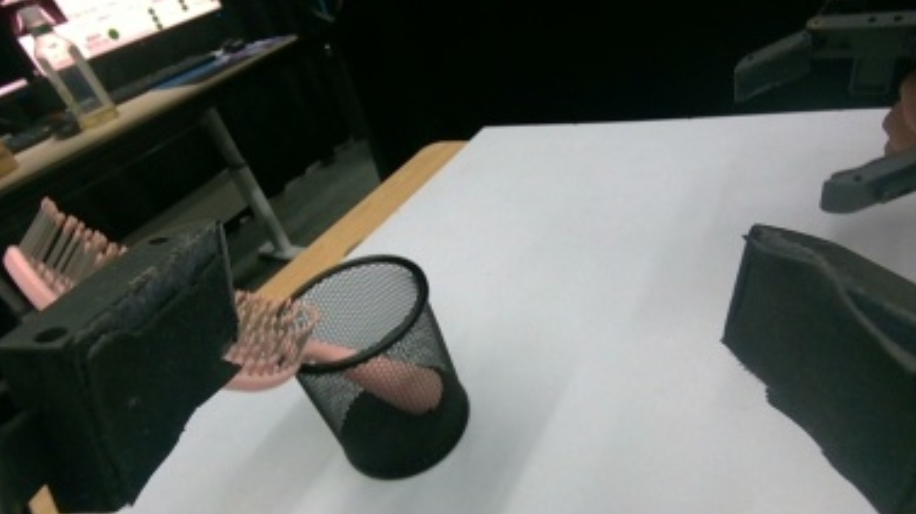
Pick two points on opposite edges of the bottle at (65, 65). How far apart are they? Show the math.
True size: about 8.0 cm
Edges: (49, 76), (81, 55)
Apparent size = sqrt((81 - 49)^2 + (76 - 55)^2) = 38 px
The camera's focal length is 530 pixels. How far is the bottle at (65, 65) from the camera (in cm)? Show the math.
Distance from the camera = focal length * true size / apparent size = 530 * 8.0 / 38 = 111.6 cm
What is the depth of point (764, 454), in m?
0.254
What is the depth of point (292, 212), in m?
2.306
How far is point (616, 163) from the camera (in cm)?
51.6
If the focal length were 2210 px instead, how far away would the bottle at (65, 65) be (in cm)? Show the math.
Distance from the camera = focal length * true size / apparent size = 2210 * 8.0 / 38 = 465.3 cm
